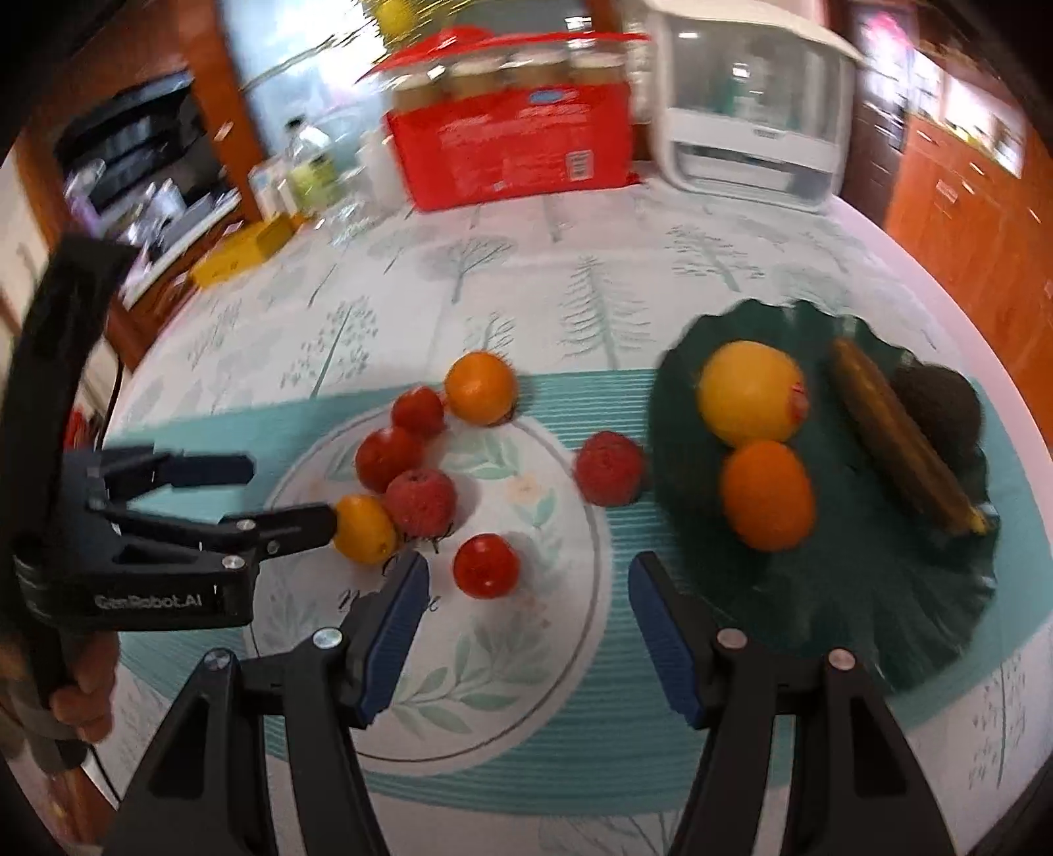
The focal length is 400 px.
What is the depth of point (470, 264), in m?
0.34
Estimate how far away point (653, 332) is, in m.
0.25
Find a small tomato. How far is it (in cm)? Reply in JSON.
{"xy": [485, 564], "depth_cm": 15.5}
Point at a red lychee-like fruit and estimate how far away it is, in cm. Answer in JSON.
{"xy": [608, 469], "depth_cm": 17.0}
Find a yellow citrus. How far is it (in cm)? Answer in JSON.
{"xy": [751, 394], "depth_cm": 15.6}
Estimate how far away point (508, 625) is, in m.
0.16
